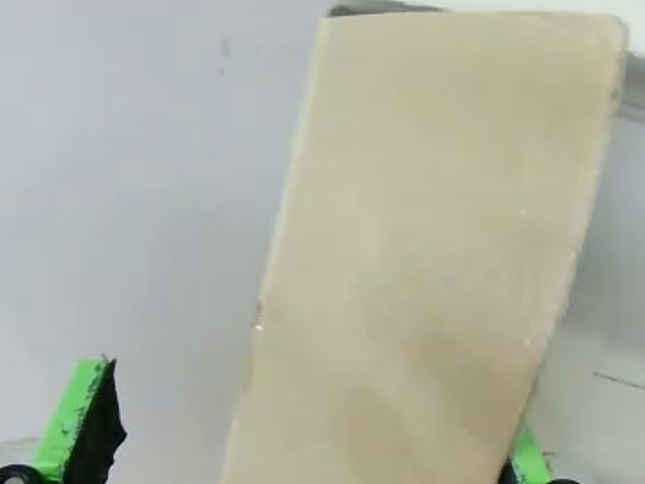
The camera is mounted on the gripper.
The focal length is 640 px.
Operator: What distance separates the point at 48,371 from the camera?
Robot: 0.406 m.
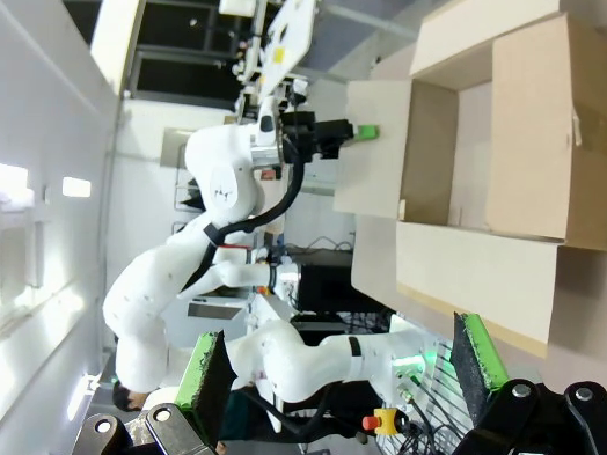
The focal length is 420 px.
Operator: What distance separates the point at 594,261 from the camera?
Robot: 0.407 m.
